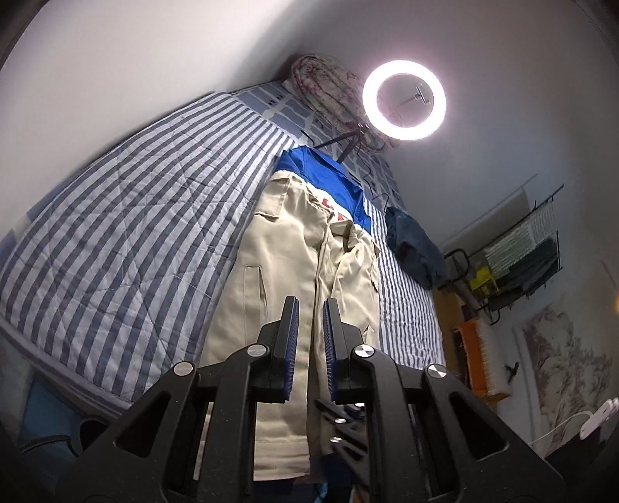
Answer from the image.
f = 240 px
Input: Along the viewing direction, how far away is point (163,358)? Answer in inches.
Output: Looks like 7.6 in.
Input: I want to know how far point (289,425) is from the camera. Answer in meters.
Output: The depth is 0.226 m.
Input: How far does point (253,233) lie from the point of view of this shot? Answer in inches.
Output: 13.6 in.
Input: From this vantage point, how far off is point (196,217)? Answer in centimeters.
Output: 31.3 cm from the camera.
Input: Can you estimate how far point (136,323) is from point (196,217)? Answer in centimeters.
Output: Looks like 17.3 cm.
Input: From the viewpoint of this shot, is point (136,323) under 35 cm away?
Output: yes
